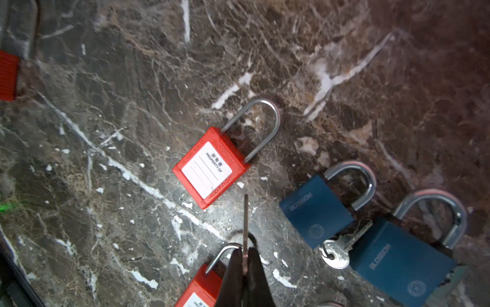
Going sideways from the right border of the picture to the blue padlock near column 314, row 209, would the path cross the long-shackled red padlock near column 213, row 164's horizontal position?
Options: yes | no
no
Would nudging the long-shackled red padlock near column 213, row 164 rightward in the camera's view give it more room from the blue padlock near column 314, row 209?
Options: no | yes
no
